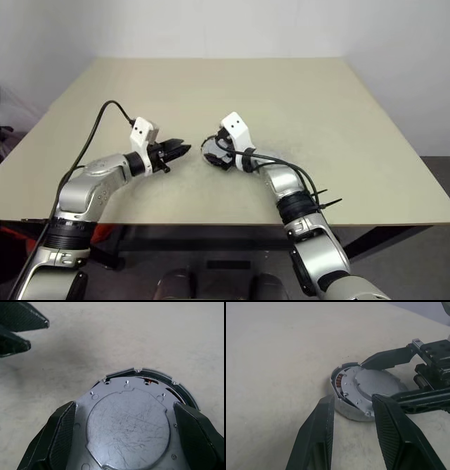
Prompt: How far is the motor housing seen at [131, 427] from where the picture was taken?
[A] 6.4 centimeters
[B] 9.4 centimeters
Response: B

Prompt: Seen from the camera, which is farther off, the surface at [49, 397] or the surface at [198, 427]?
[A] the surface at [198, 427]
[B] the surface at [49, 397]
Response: B

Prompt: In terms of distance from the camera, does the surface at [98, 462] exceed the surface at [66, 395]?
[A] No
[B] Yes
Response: A

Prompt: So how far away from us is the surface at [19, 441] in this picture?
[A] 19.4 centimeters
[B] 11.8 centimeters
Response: B

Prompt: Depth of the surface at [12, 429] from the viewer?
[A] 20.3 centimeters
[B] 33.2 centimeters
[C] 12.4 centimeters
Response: C

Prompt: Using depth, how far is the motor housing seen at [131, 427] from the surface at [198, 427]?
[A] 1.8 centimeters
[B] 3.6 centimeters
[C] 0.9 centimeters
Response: B

